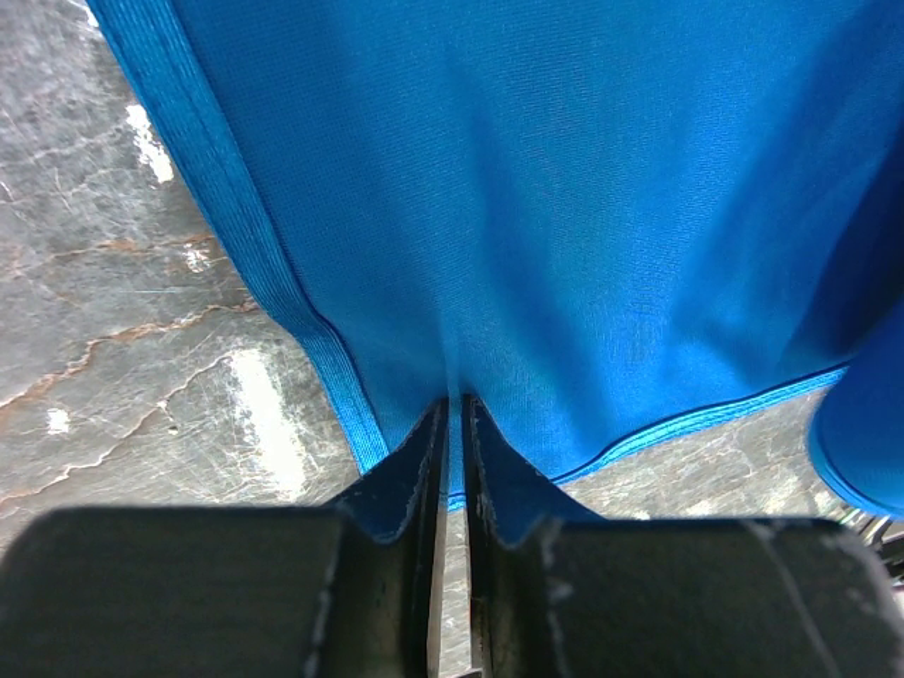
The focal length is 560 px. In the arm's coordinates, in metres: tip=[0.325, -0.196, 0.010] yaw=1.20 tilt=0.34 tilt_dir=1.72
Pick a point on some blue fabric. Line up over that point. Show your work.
Blue fabric: pixel (610, 219)
Spot straight below the gripper: (453, 410)
Error right in the picture ≈ 0.037 m
Error up in the picture ≈ 0.051 m
Picture right, in the arm's axes = (cos(yaw), sin(yaw)) = (cos(1.20), sin(1.20)) = (0.362, 0.932)
Picture up, in the arm's axes = (-sin(yaw), cos(yaw)) = (-0.932, 0.362)
Move = error right × picture right + error up × picture up = 0.037 × (0.362, 0.932) + 0.051 × (-0.932, 0.362) = (-0.034, 0.053) m
Goal = tip + move = (0.325, -0.196) + (-0.034, 0.053) = (0.291, -0.143) m
Distance to move = √((-0.034)² + 0.053²) = 0.063 m
Lined up before the move (within 0.02 m)? 0.063 ≥ 0.02, so no
